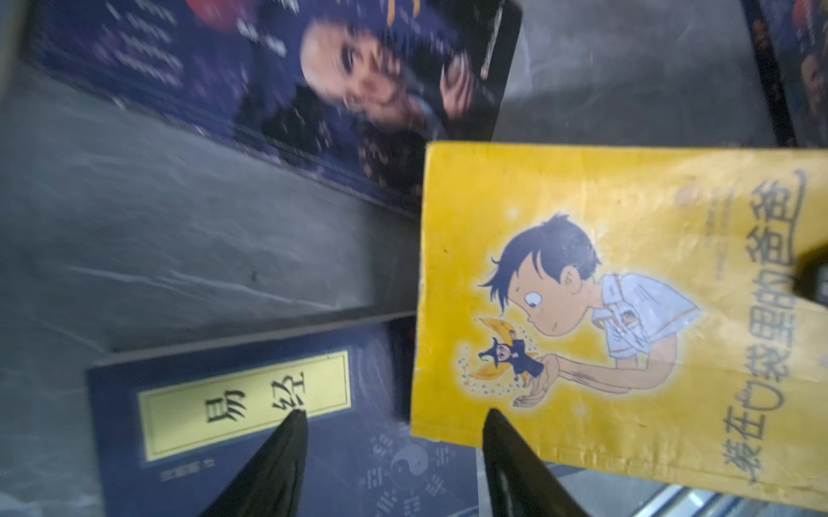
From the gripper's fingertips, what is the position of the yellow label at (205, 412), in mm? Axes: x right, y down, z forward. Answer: (-89, 15, 42)
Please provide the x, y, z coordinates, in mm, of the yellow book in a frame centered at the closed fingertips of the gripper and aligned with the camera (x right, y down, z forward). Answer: (96, -29, 32)
